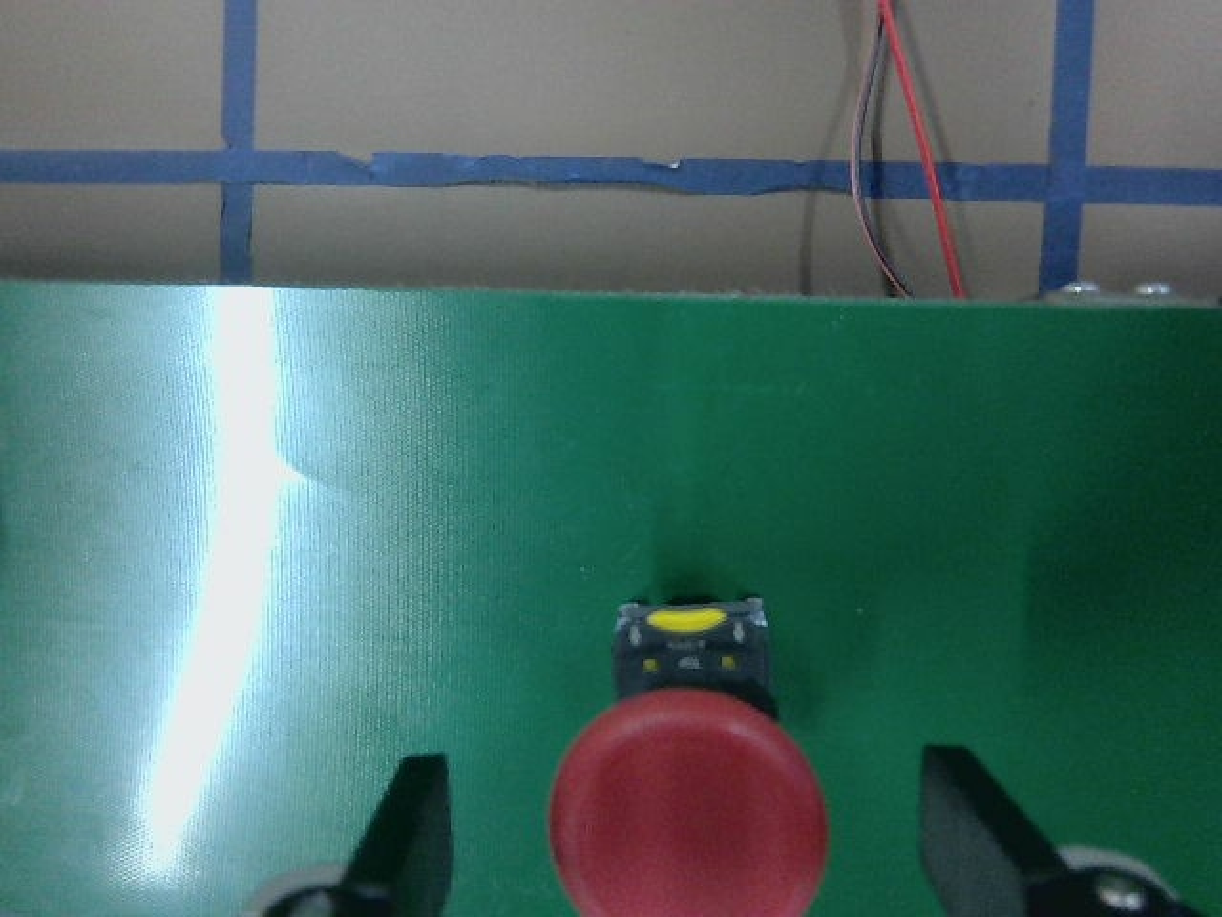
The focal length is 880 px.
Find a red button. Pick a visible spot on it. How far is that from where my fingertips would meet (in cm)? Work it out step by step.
Where the fingertips would meet: pixel (682, 784), depth ~ 16.0 cm
Red button: pixel (690, 812), depth ~ 15.0 cm
Forward = object depth - fingertip depth = 15.0 - 16.0 = -1.0 cm
Right of the fingertips ~ 0.1 cm
Down from the fingertips ~ 0.1 cm
Distance = sqrt(forward**2 + right**2 + down**2) = sqrt((-1.0)**2 + 0.1**2 + 0.1**2) = 1.0 cm
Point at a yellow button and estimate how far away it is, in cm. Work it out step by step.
Pixel: (694, 619)
Opposite edges: (650, 623), (724, 619)
Span in the image = sqrt((724 - 650)**2 + (623 - 619)**2) = 74 px
True span ~ 1.5 cm
Distance = focal length * true span / span in the image = 880 * 1.5 / 74 = 17.8 cm
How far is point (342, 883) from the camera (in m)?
0.110
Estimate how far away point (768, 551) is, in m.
0.185
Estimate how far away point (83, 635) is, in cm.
20.1
